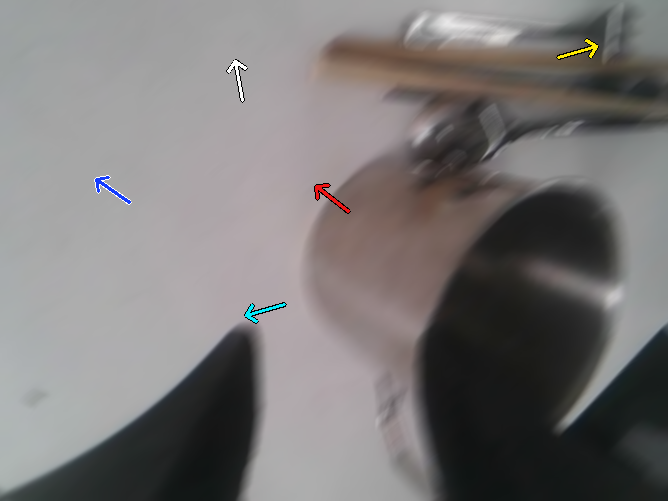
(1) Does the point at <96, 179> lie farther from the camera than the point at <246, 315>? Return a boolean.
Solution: false
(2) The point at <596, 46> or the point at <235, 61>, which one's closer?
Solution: point at <235, 61>
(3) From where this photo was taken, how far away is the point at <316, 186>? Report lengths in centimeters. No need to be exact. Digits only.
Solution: 20
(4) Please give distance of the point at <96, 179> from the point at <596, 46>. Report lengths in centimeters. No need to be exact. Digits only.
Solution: 23
